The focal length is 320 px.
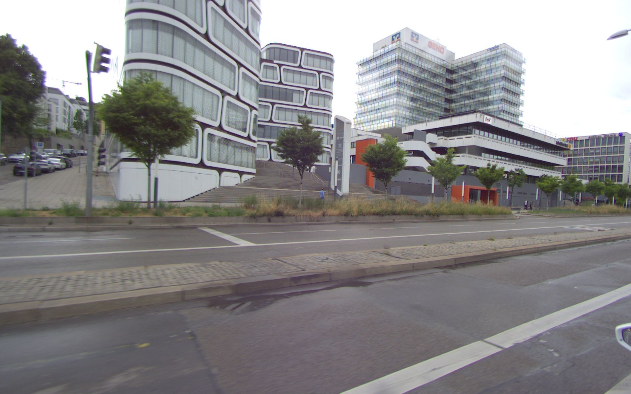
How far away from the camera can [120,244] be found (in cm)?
934

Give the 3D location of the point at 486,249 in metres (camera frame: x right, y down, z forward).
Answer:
(4.76, 1.36, 9.11)

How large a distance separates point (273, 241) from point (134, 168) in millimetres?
18183

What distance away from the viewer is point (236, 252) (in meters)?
8.55

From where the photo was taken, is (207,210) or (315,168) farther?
(315,168)

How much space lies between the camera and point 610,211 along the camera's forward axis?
2158 inches

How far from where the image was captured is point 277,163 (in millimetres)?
56997

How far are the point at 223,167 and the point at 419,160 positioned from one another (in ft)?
138

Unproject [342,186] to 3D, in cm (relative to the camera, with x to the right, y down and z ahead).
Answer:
(273, -143, 3587)

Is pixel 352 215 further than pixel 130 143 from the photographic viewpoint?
Yes

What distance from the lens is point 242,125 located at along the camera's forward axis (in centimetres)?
3416

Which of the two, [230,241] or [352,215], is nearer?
[230,241]

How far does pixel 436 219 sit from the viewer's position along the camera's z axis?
25807 mm

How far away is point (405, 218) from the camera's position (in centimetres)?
2434

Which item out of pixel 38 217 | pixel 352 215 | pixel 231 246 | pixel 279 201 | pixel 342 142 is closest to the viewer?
pixel 231 246

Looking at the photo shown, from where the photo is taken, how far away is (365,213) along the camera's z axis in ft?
73.5

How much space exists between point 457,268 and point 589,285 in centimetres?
235

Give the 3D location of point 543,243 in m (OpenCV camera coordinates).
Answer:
(7.48, 1.42, 10.75)

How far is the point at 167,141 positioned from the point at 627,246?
19872mm

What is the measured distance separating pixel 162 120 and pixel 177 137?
1062 millimetres

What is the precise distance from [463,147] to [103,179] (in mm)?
65443

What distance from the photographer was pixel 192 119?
16671mm

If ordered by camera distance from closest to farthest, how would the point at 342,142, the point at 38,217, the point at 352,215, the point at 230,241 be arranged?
the point at 230,241, the point at 38,217, the point at 352,215, the point at 342,142
